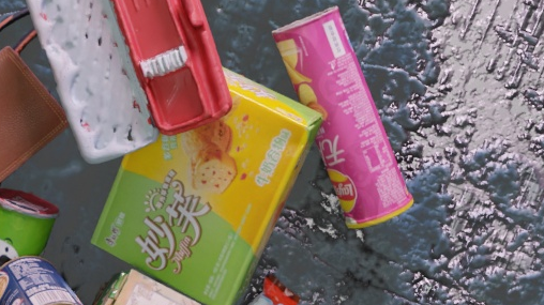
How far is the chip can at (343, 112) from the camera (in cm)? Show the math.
Edges: (303, 19), (382, 222)
Physical size across the view: about 21.6 cm
Size in pixels = sqrt((382 - 303)^2 + (222 - 19)^2) = 218 px
Focal length: about 980 px
Distance = focal length * physical size / size in pixels = 980 * 21.6 / 218 = 97.1 cm
